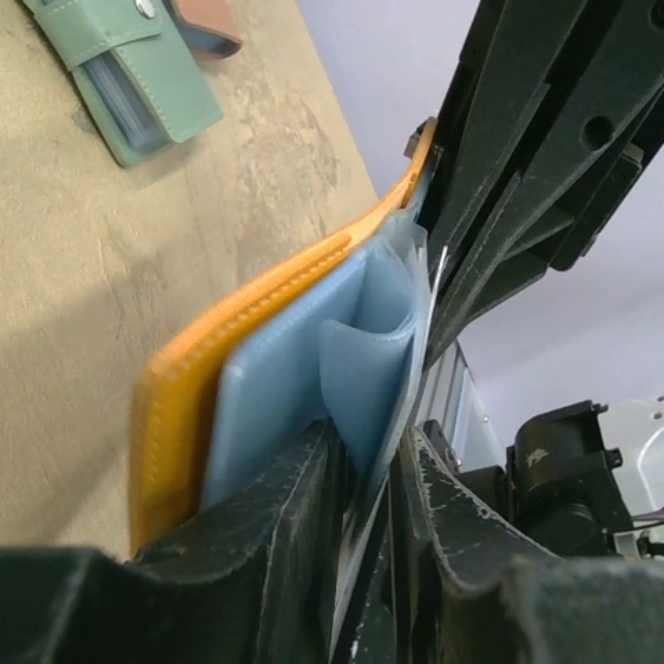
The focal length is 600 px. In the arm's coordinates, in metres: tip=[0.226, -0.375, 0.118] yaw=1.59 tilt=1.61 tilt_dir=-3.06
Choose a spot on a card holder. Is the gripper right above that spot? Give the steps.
Card holder: pixel (118, 42)
Spot straight below the gripper: (55, 531)
Error right in the image ~ -0.083 m, ignoring height (the point only appears right of the landing spot because of the viewpoint)
Error up in the image ~ 0.160 m
Image right, in the arm's axes = (cos(yaw), sin(yaw)) = (cos(1.59), sin(1.59)) = (-0.019, 1.000)
Image up, in the arm's axes = (-sin(yaw), cos(yaw)) = (-1.000, -0.019)
Move = error right * image right + error up * image up = -0.083 * (-0.019, 1.000) + 0.160 * (-1.000, -0.019) = (-0.158, -0.086) m
Goal = tip + move = (0.226, -0.375) + (-0.158, -0.086) = (0.068, -0.461) m
Distance to move = sqrt((-0.158)**2 + (-0.086)**2) = 0.180 m
Lined up (within 0.02 m)? 0.180 >= 0.02, so no
